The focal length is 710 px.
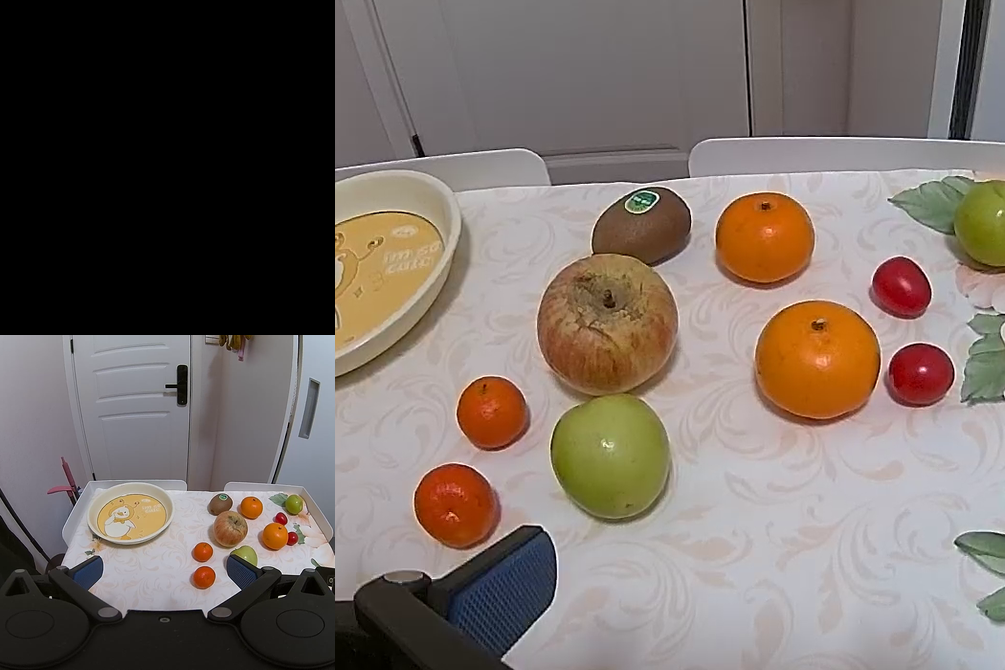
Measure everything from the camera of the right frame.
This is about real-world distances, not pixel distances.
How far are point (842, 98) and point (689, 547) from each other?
47.78 inches

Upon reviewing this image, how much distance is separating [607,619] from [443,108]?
138.6 cm

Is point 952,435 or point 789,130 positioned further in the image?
point 789,130

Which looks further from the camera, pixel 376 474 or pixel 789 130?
pixel 789 130

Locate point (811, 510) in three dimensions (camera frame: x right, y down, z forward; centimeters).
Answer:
(6.4, 8.1, 31.6)

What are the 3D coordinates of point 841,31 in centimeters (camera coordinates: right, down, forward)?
(30.2, -57.3, 122.3)

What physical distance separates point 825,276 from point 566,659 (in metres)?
0.26

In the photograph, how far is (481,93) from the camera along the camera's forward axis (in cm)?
141.5

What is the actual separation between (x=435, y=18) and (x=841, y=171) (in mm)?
1139

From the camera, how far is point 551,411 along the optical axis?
377 mm

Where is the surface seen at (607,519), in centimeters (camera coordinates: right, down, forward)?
(-3.1, 8.6, 32.9)

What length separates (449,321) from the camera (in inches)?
17.21

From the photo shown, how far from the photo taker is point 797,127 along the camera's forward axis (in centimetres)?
139.8

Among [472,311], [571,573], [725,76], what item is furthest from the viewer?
[725,76]

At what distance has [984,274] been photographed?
0.40 meters

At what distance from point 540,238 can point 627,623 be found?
27.1cm

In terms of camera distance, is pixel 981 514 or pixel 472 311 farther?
pixel 472 311

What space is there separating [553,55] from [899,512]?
1258mm

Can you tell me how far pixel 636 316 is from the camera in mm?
344

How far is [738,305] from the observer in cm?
41.1

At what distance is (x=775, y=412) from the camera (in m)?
0.36

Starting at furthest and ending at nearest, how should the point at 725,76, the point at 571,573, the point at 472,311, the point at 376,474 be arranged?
the point at 725,76, the point at 472,311, the point at 376,474, the point at 571,573

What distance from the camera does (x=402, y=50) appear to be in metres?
1.34
